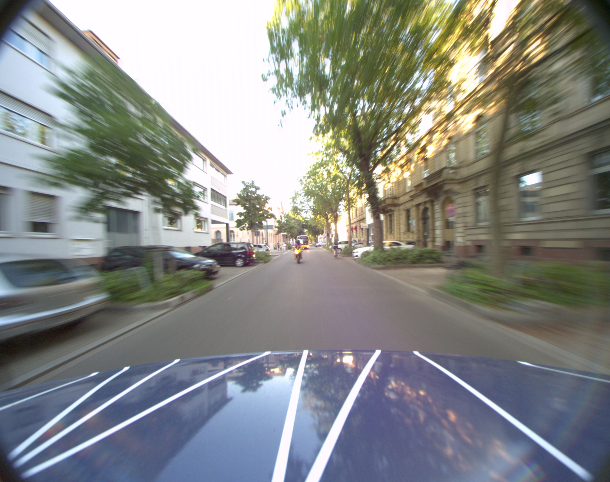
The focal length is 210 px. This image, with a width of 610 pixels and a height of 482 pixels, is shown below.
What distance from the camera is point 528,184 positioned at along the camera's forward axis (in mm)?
10433

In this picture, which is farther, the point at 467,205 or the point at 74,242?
the point at 467,205

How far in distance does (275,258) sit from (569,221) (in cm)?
1886

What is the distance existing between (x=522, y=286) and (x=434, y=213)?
13.5 meters

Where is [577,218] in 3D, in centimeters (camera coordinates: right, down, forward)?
(967, -87, 764)

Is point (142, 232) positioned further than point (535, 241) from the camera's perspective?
Yes

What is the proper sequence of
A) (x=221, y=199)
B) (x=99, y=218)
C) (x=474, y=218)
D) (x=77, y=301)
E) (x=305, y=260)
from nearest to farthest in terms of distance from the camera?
(x=77, y=301) < (x=99, y=218) < (x=474, y=218) < (x=305, y=260) < (x=221, y=199)

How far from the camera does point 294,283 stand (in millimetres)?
8505

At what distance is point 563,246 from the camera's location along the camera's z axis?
808 cm

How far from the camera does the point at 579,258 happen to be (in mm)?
7578

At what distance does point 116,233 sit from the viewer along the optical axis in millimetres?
13158

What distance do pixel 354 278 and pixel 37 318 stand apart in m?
8.39

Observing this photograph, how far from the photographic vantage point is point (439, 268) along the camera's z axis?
10.4 meters

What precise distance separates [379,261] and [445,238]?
7.59 m

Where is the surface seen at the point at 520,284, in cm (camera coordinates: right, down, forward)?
(420, 81, 420)

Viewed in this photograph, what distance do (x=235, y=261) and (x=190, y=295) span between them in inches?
305

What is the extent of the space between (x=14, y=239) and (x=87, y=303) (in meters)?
7.29

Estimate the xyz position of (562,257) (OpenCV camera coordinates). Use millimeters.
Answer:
(9708, 540, 8107)

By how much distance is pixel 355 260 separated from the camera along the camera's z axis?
626 inches

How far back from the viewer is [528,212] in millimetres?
10432

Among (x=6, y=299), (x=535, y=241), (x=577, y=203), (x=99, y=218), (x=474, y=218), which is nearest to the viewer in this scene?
(x=6, y=299)

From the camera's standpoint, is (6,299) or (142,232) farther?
(142,232)

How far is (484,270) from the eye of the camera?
4930 mm
